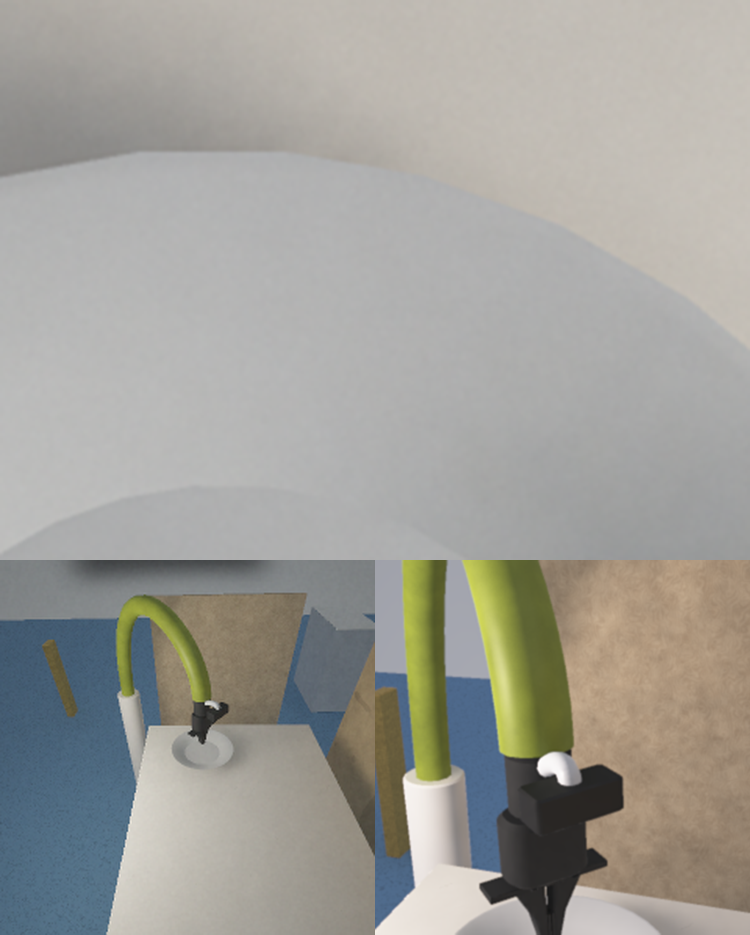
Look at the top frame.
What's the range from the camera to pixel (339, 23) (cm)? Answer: Approximately 19.8cm.
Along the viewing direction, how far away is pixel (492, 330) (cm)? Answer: Depth: 17.9cm.
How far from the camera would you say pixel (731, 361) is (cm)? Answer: The camera is 17.2cm from pixel (731, 361).
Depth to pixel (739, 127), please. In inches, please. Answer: 7.7in.
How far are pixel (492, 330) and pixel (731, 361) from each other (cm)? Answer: Just about 2.9cm.
